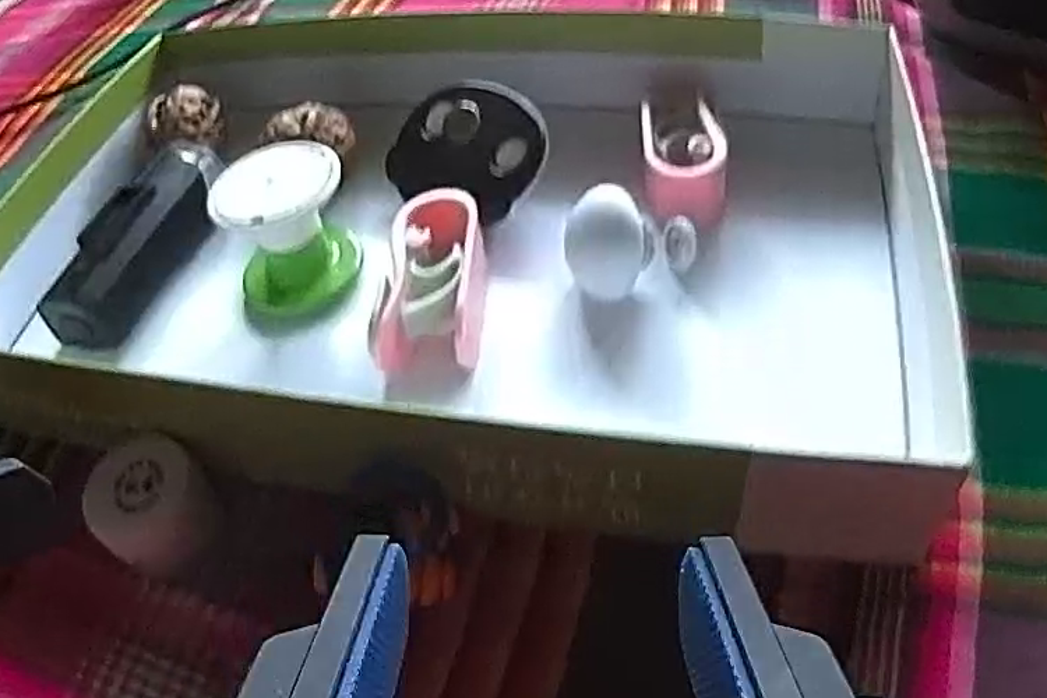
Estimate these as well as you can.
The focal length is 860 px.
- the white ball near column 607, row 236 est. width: 21 mm.
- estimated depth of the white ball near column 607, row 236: 191 mm.
